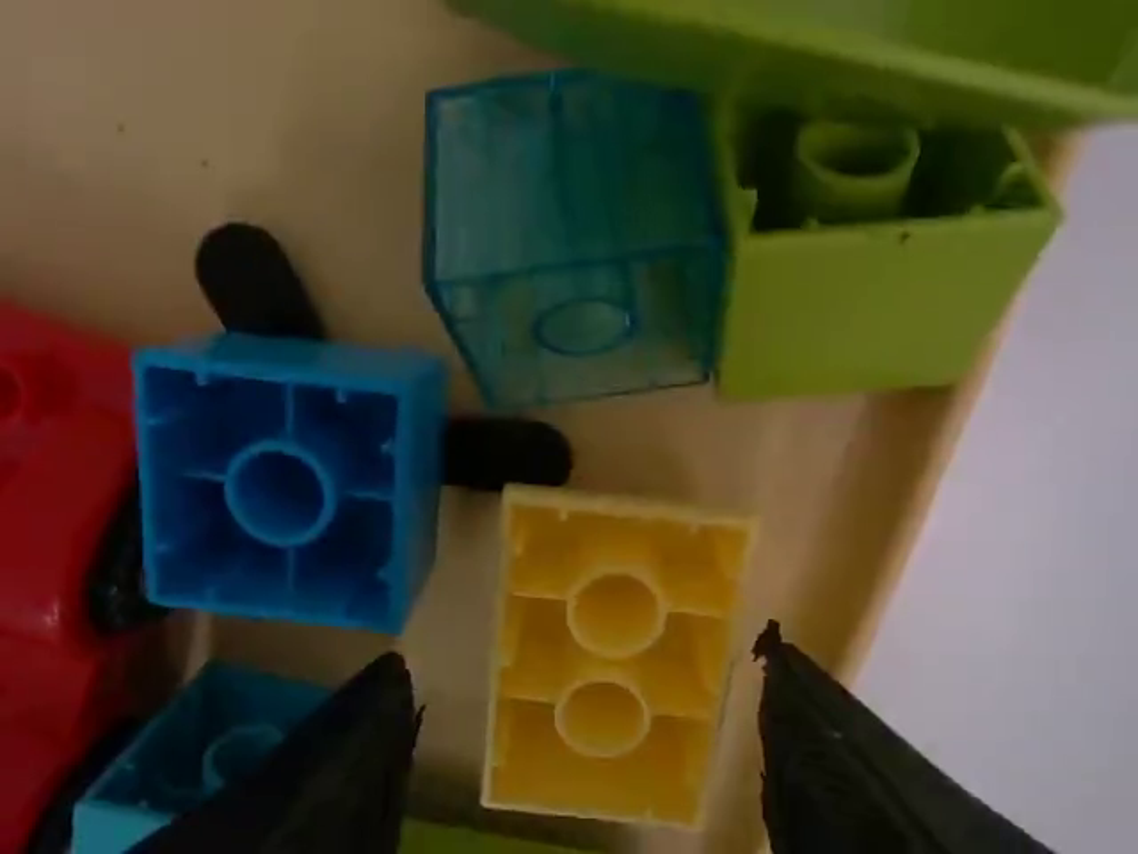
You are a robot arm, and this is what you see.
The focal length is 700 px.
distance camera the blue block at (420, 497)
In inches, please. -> 3.6 inches.
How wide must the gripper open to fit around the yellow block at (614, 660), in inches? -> 1.3 inches.
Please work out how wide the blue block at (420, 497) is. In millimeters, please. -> 36 millimeters.
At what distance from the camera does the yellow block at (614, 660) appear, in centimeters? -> 9.4 centimeters.
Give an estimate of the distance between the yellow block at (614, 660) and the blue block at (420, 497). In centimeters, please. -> 3.4 centimeters.
